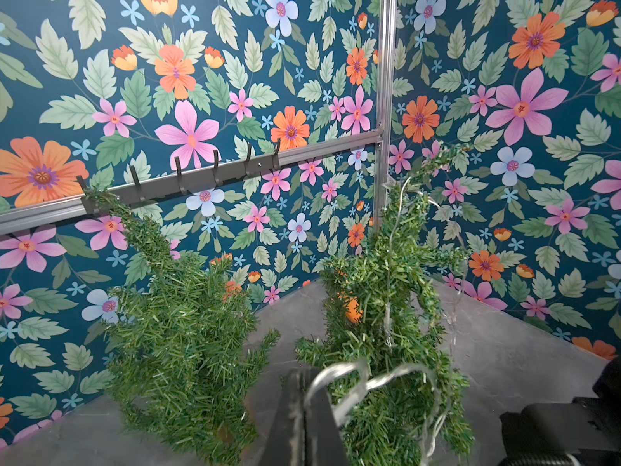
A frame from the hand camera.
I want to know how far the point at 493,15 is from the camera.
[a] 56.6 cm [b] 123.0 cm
a
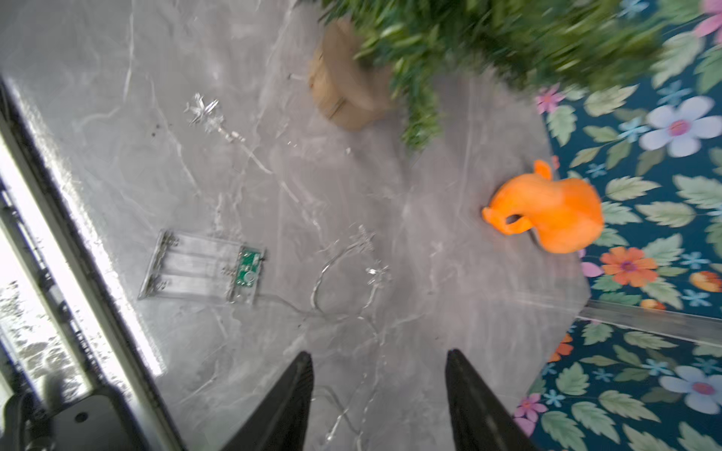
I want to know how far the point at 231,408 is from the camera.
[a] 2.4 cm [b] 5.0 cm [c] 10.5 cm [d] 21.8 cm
d
